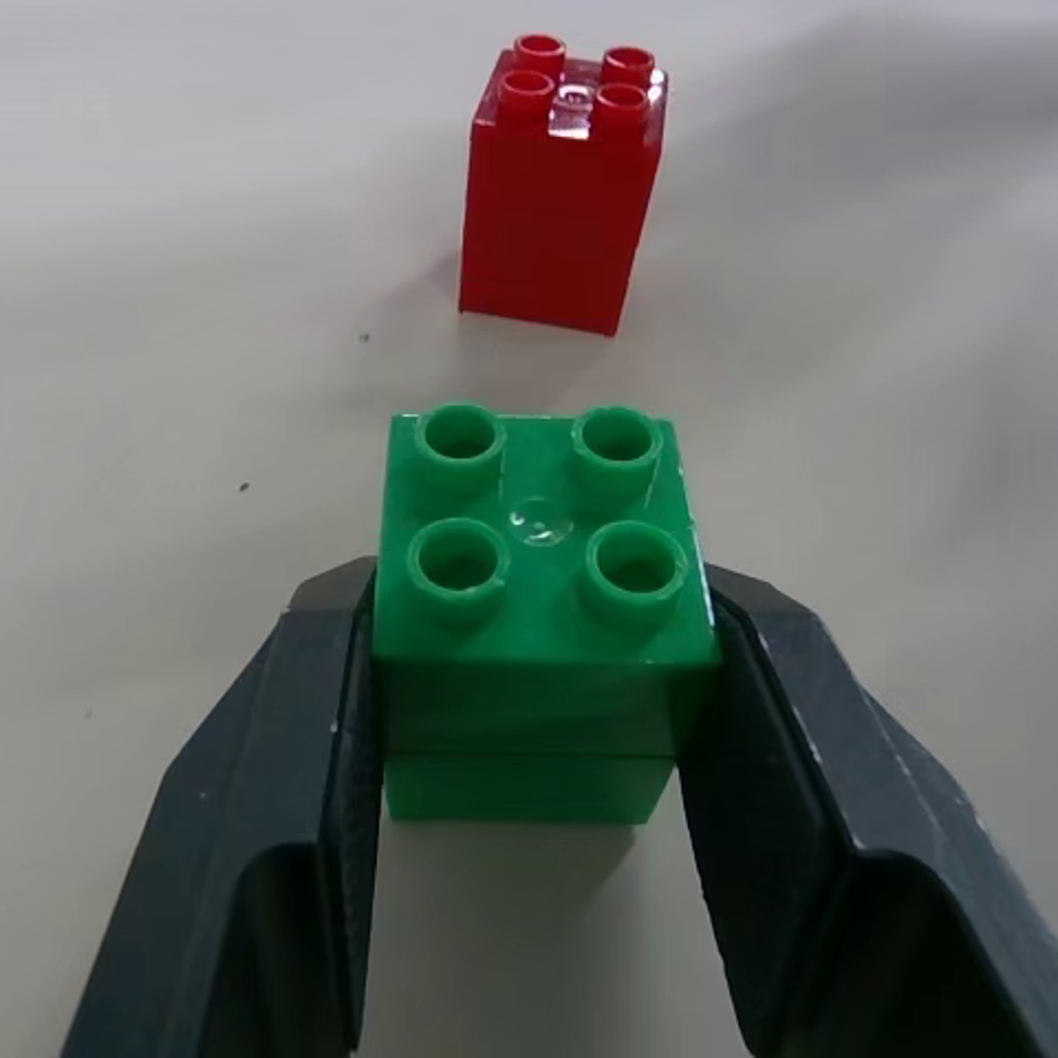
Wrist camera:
> Guess the length of the red cube at x=567, y=131. Measure in centimetres. Tell me briefly.
4.8 cm.
> Please work out how wide the red cube at x=567, y=131 is. Measure in centimetres. Tell me briefly.
Maybe 3.2 cm.
